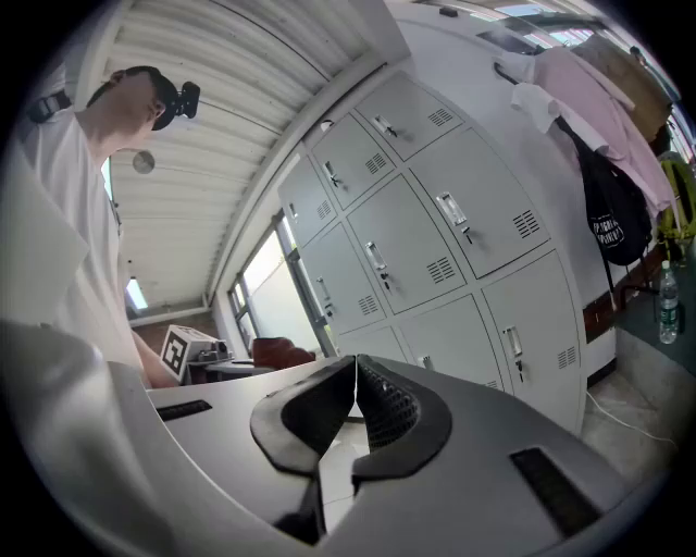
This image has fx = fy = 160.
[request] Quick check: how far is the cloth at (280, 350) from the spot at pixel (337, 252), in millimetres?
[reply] 500 mm
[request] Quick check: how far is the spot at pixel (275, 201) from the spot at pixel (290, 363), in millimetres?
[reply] 2453 mm
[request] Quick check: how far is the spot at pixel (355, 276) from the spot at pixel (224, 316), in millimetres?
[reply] 4036 mm
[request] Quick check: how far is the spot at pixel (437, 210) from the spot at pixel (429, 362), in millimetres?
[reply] 477 mm
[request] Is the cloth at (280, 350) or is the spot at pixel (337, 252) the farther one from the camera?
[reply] the spot at pixel (337, 252)
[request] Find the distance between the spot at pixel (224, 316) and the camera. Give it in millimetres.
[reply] 3225 mm
